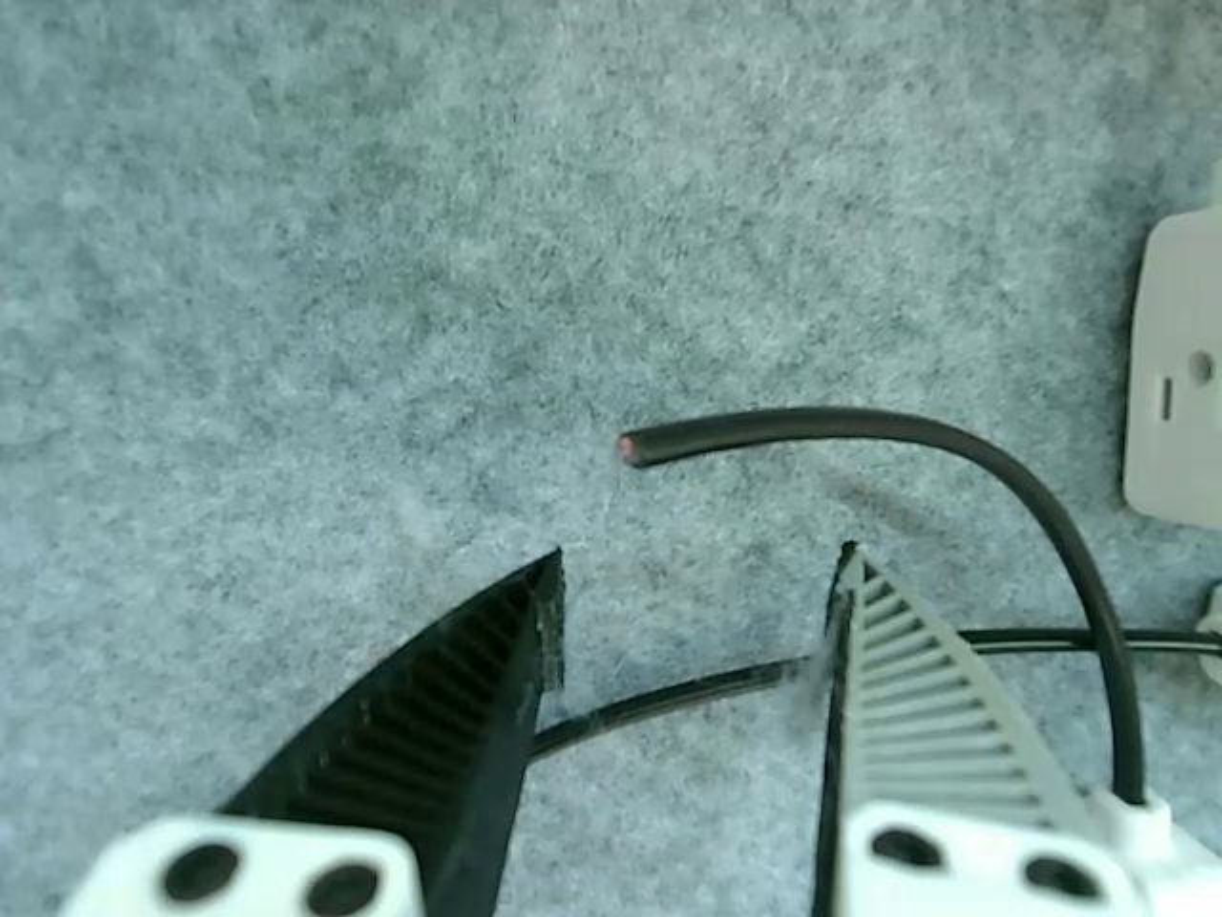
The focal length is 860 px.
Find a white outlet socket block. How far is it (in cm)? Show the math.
Pixel: (1173, 449)
Opposite edges: (1172, 216), (1172, 520)
Size in the image = 520 - 216 = 304 px
Physical size: about 4.8 cm
Distance = focal length * physical size / size in the image = 860 * 4.8 / 304 = 13.6 cm
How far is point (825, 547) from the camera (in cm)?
14.3
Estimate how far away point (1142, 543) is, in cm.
15.0
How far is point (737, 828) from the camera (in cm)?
14.7
